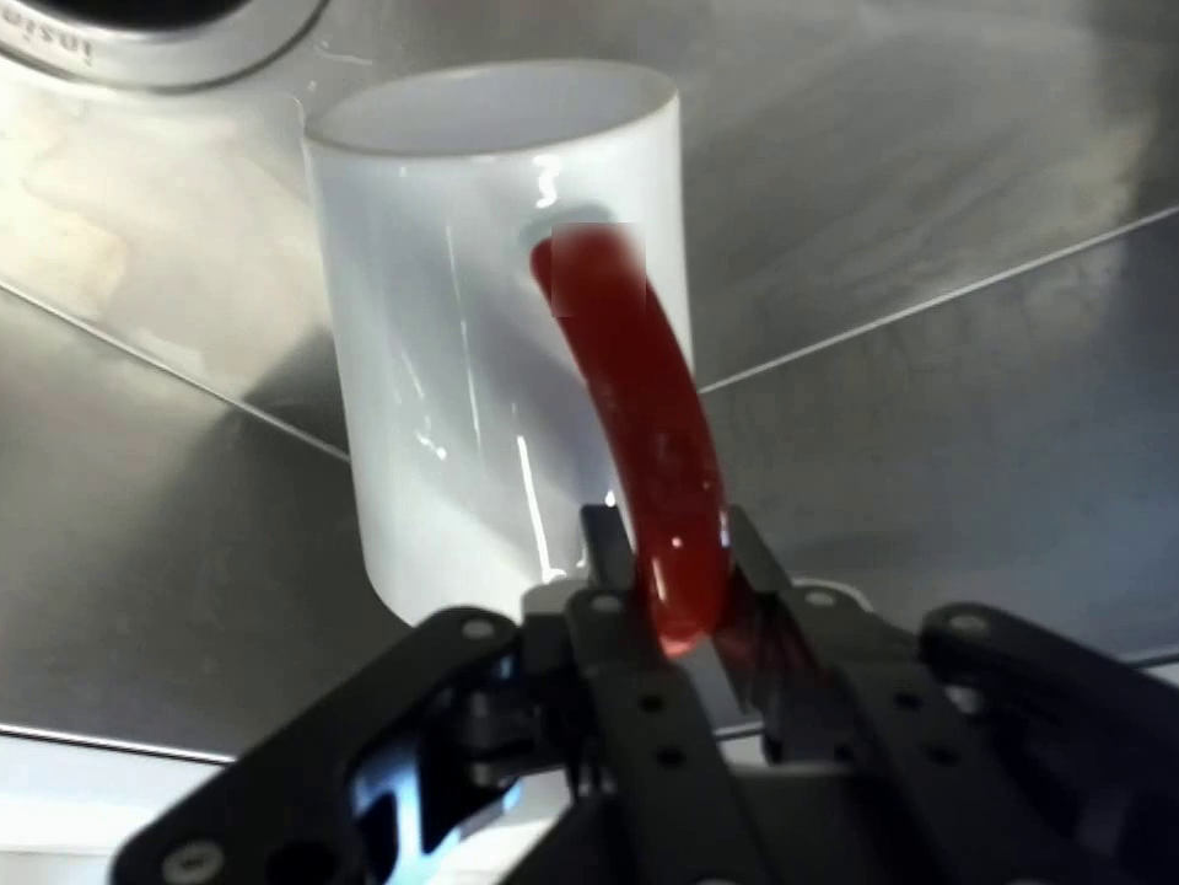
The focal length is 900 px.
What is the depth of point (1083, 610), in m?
0.273
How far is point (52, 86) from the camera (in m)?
0.248
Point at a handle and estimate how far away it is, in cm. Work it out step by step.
Position in the image: (590, 317)
Endpoints: (609, 443), (703, 411)
Apparent size = sqrt((703 - 609)**2 + (443 - 411)**2) = 99 px
Physical size ~ 1.6 cm
Distance = focal length * physical size / apparent size = 900 * 1.6 / 99 = 14.5 cm
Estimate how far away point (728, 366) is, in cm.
37.9
